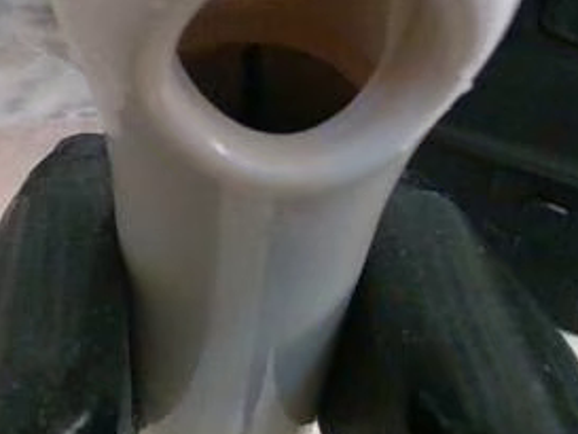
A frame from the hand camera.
A string stretched from the surface at x=331, y=34 to the surface at x=335, y=360 would measure 3.2 cm.
The surface at x=280, y=318 and the surface at x=564, y=229 differ in depth, and the closer of them is the surface at x=280, y=318.
Measured from the camera, the surface at x=331, y=34 is 6.5 cm away.
Measured point to point, the surface at x=265, y=238 and the surface at x=134, y=267 are 1.3 cm apart.
The distance from the surface at x=564, y=229 to the surface at x=280, y=318 is 92.7 cm.
The camera is separated from the surface at x=265, y=238 by 6.4 cm.
In camera coordinates, the surface at x=335, y=360 has a depth of 8.2 cm.
